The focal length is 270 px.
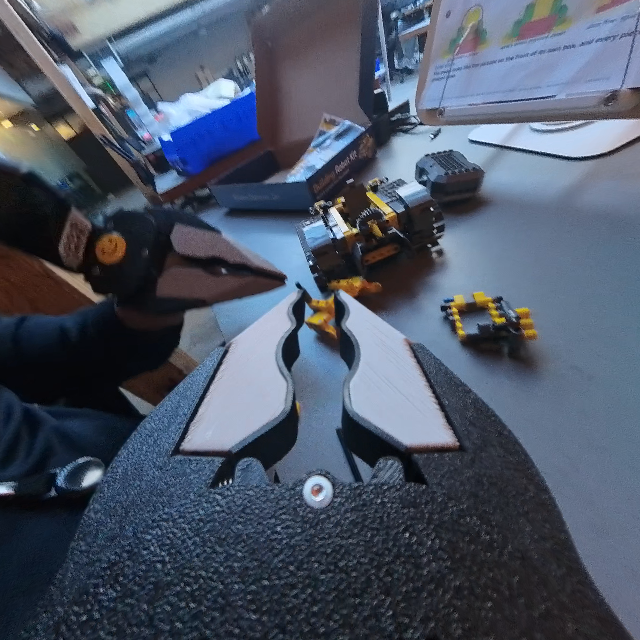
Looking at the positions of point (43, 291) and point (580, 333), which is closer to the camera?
point (580, 333)

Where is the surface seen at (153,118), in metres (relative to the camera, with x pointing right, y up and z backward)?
(-2.106, 2.552, -3.396)

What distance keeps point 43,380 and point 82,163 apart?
6535mm

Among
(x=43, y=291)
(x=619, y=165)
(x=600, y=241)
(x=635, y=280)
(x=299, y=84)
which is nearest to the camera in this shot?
(x=635, y=280)

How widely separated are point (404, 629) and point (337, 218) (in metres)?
0.317

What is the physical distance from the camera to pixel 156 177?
968 millimetres

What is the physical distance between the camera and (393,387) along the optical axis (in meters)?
0.079

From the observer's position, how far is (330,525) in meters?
0.047

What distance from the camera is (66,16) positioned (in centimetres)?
413.7

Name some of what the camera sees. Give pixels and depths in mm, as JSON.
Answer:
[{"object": "box", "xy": [301, 187], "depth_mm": 459}]

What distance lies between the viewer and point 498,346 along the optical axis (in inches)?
8.11

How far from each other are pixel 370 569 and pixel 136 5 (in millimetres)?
7348

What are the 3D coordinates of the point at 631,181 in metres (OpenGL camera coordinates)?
(0.315, 0.140, -0.271)

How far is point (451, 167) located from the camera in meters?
0.339

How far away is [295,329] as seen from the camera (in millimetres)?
103

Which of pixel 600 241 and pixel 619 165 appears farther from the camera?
pixel 619 165

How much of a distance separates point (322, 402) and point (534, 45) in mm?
451

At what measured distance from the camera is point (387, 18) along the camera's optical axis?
345.2 cm
